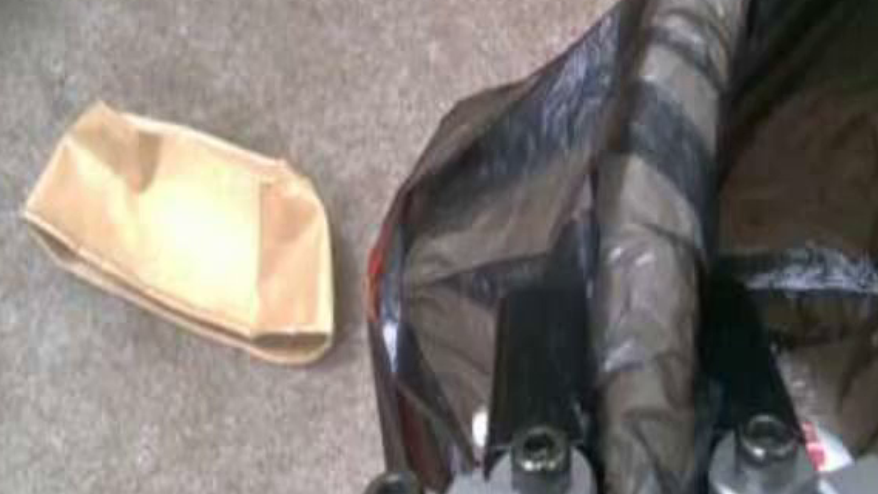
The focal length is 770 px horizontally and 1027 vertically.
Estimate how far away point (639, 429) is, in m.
0.105
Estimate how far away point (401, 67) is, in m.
0.617
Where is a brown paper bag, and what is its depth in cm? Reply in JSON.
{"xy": [184, 232], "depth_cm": 48.5}
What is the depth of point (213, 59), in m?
0.595
